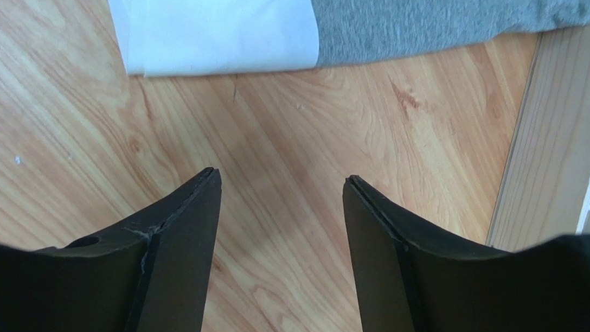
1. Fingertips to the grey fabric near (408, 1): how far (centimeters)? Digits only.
10.9
